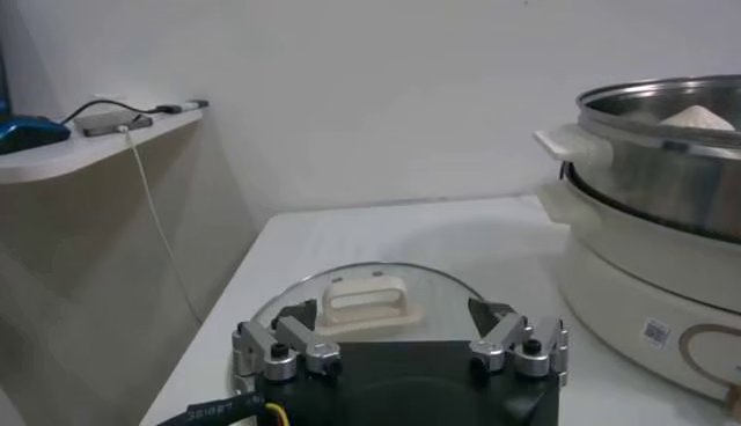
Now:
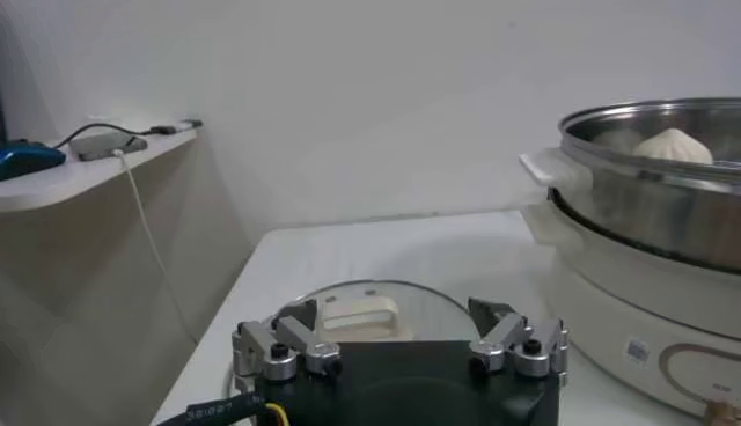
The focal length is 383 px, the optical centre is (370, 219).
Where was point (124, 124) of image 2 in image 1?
[129, 102]
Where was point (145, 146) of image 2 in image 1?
[150, 123]
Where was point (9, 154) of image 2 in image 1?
[13, 127]
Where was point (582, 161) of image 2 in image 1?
[602, 135]
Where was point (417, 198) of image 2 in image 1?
[425, 182]
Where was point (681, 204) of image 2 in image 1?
[708, 175]
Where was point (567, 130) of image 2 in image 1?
[587, 104]
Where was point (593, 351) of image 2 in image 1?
[607, 333]
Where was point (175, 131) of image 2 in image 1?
[181, 110]
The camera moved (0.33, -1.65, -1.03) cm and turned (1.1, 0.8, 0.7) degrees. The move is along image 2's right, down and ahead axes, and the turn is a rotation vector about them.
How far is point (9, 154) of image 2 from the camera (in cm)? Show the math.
In image 1: (13, 127)
Lens distortion: small
Without the rotation = (13, 127) rotated by (-1.1, -0.8, -0.7) degrees = (3, 138)
Shift in y = 138 - 154 = -16 px
Pixels from centre = 138 - 219 = -81 px
Depth = (focal length × move down - pixels from centre × move ahead) / shift = (383 × (-1.65) - (-81) × (-1.03)) / (-16) = (-631.95 - 83.43) / (-16) = -715.38 / (-16) = 44.7 cm
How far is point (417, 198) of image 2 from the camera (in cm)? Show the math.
In image 1: (425, 182)
Lens distortion: small
Without the rotation = (425, 182) rotated by (-1.1, -0.8, -0.7) degrees = (419, 189)
Shift in y = 189 - 198 = -9 px, too small to triangulate
Depth ≈ 73.7 cm
